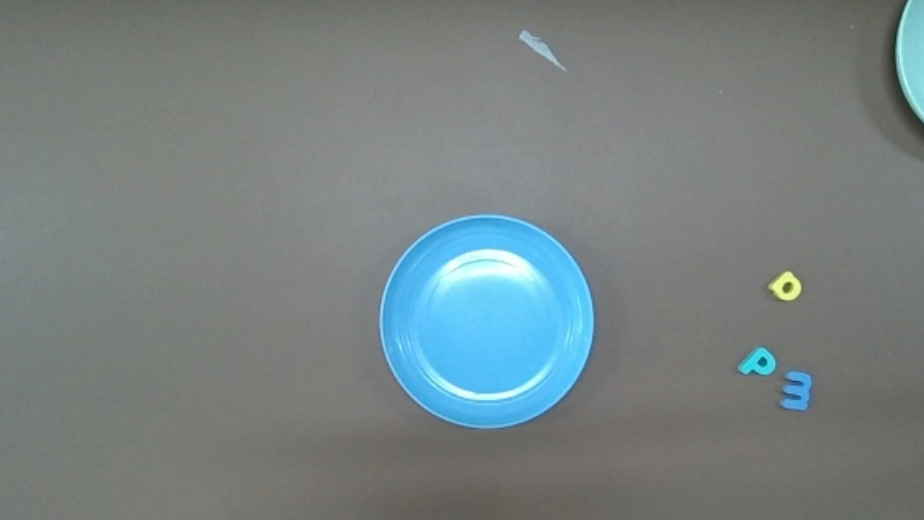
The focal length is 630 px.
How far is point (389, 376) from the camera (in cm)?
60.5
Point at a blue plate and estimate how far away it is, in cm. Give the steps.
Position in the image: (486, 303)
Endpoints: (381, 321), (593, 321)
Span in the image = 593 − 381 = 212 px
Real span ≈ 19.6 cm
Depth = focal length × real span ÷ span in the image = 630 × 19.6 ÷ 212 = 58.2 cm
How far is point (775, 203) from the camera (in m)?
0.599
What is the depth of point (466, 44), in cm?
58.7
